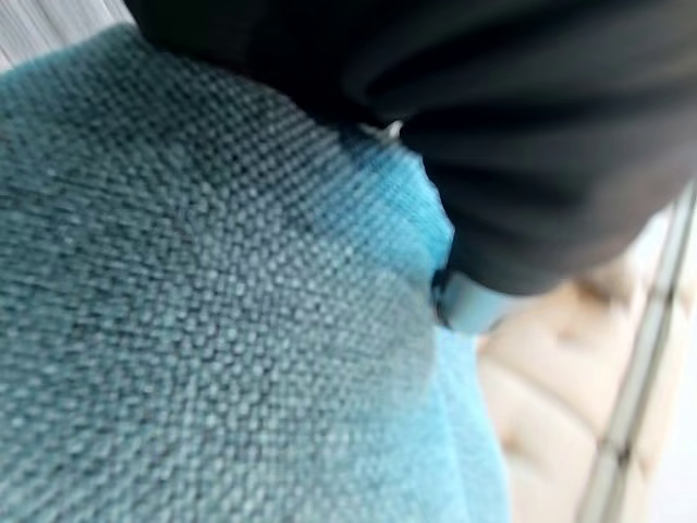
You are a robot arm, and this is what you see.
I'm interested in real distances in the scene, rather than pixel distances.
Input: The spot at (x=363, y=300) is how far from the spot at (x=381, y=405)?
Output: Roughly 0.025 metres.
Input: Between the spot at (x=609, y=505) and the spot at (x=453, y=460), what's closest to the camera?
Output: The spot at (x=453, y=460).
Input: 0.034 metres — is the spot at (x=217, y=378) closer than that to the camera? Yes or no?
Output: No.
